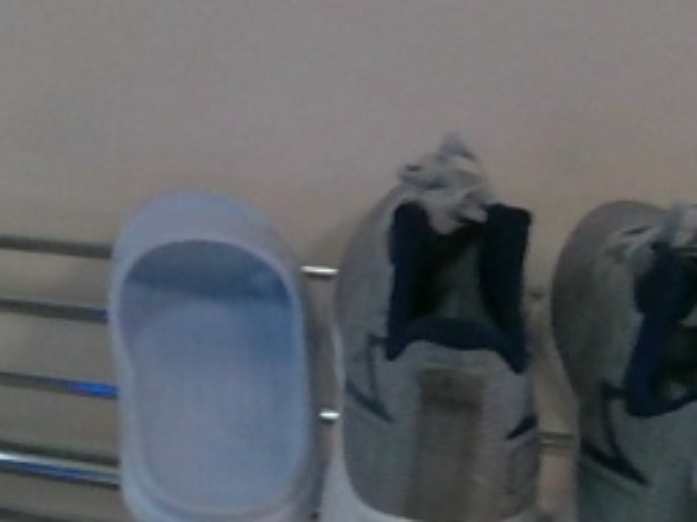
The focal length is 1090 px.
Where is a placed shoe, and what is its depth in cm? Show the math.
Pixel: (431, 479)
Endpoints: (341, 381), (529, 381)
Span in pixels = 529 − 341 = 188 px
Actual span ≈ 6.9 cm
Distance = focal length × actual span ÷ span in pixels = 1090 × 6.9 ÷ 188 = 40.0 cm
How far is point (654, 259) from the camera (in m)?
0.410
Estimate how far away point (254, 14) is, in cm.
54.2
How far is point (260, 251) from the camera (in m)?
0.501
